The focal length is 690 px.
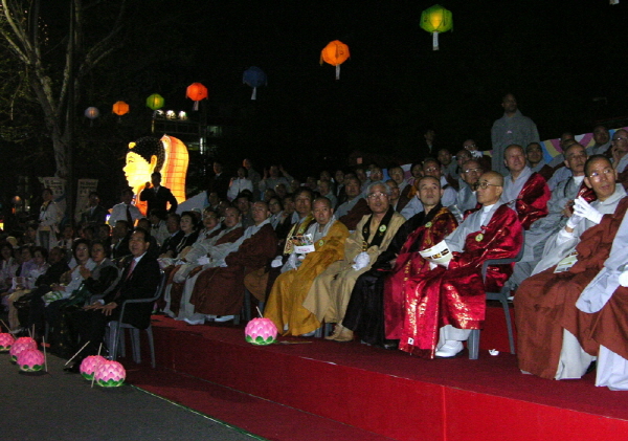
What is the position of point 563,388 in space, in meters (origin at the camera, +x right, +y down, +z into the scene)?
(1.32, 0.88, 3.64)

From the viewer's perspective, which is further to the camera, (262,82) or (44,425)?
(262,82)

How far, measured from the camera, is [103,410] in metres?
5.19

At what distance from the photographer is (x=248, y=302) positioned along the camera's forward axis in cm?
758

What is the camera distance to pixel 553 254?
15.0 ft

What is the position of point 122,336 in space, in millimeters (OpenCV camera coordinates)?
(-2189, 1331, 7895)

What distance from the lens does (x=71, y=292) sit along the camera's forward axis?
8.48 metres

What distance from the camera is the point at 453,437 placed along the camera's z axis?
12.2 feet

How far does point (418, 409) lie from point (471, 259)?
1.37 m

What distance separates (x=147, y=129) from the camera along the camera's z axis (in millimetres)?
22719

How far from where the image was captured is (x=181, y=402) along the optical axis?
554 cm

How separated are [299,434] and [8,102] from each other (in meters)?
16.3

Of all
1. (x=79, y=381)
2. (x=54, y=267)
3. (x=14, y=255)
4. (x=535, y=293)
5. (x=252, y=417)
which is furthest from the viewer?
(x=14, y=255)

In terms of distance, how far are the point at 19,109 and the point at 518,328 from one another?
1822cm

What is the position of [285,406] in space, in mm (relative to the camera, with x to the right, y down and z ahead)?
(-218, 1413, 5227)

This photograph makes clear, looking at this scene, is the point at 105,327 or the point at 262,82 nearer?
the point at 105,327

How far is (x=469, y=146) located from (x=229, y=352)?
4.24m

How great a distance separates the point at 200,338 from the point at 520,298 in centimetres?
349

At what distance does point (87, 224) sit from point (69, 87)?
10.2 ft

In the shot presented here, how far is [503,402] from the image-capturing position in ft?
11.2

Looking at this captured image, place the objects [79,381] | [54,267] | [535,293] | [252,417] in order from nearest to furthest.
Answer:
[535,293]
[252,417]
[79,381]
[54,267]

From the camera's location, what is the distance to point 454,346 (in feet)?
15.7
